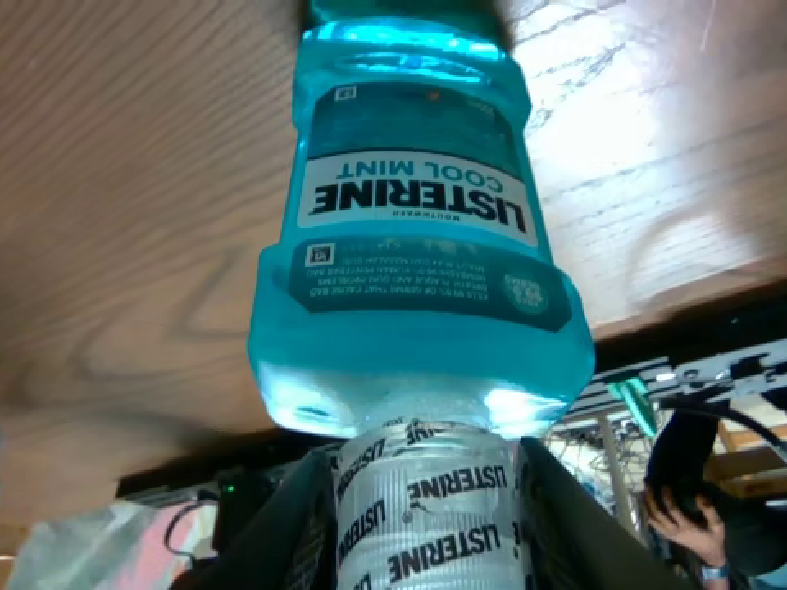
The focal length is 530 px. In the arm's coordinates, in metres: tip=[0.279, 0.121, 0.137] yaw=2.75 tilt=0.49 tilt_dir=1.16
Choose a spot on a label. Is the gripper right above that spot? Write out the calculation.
Label: at (356, 272)
Where the gripper would land: (412, 421)
Offset right in the picture ~ -0.011 m
Offset up in the picture ~ 0.014 m
Picture right, in the arm's axes = (cos(yaw), sin(yaw)) = (cos(2.75), sin(2.75)) = (-0.924, 0.382)
Picture up, in the arm's axes = (-sin(yaw), cos(yaw)) = (-0.382, -0.924)
Move = offset right * picture right + offset up * picture up = -0.011 * (-0.924, 0.382) + 0.014 * (-0.382, -0.924) = (0.005, -0.017) m
Goal = tip + move = (0.279, 0.121) + (0.005, -0.017) = (0.284, 0.104) m
Distance to move = sqrt(0.005**2 + (-0.017)**2) = 0.018 m
Lined up (within 0.02 m)? 0.018 < 0.02, so yes
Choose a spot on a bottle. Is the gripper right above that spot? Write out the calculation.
Bottle: at (418, 313)
Where the gripper would land: (412, 421)
Offset right in the picture ~ 0.001 m
Offset up in the picture ~ 0.012 m
Picture right, in the arm's axes = (cos(yaw), sin(yaw)) = (cos(2.75), sin(2.75)) = (-0.924, 0.382)
Picture up, in the arm's axes = (-sin(yaw), cos(yaw)) = (-0.382, -0.924)
Move = offset right * picture right + offset up * picture up = 0.001 * (-0.924, 0.382) + 0.012 * (-0.382, -0.924) = (-0.006, -0.011) m
Goal = tip + move = (0.279, 0.121) + (-0.006, -0.011) = (0.273, 0.110) m
Distance to move = sqrt((-0.006)**2 + (-0.011)**2) = 0.013 m
Lined up (within 0.02 m)? 0.013 < 0.02, so yes
